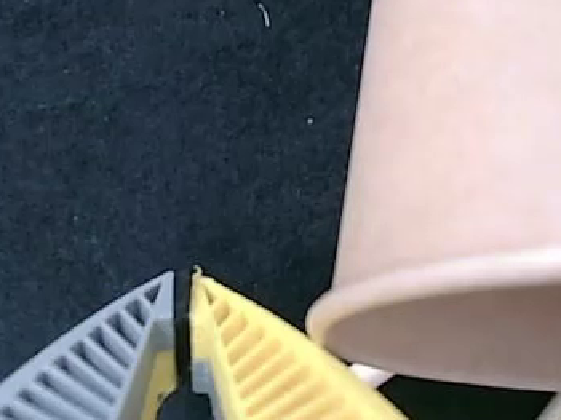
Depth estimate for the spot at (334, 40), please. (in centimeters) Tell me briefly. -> 14.1 cm or so.
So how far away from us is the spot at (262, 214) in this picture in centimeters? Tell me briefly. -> 13.9 cm, roughly.
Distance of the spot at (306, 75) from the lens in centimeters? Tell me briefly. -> About 14.1 cm from the camera.
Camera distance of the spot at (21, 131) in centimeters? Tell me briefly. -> 13.8 cm.
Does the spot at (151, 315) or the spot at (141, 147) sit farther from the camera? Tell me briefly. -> The spot at (141, 147) sits farther back.
